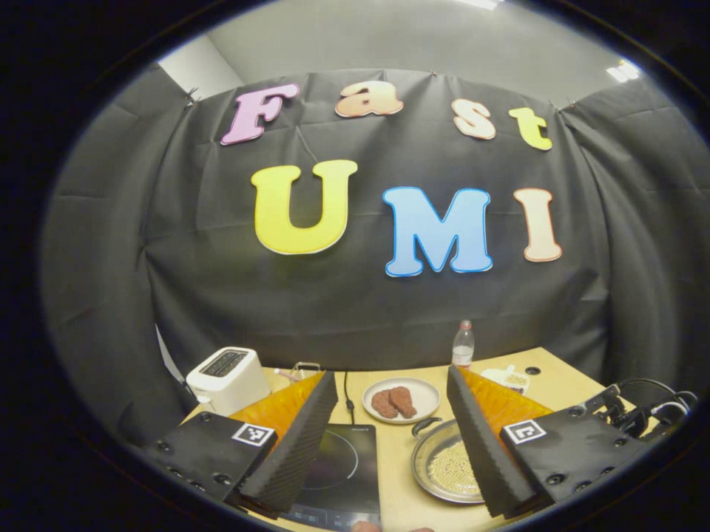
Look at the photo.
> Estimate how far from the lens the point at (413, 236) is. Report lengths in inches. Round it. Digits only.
29
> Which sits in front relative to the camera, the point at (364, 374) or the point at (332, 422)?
point at (332, 422)
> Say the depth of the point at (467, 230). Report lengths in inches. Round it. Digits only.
28
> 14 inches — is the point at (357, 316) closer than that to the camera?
No.
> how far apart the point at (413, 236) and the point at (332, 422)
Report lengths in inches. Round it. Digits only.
26
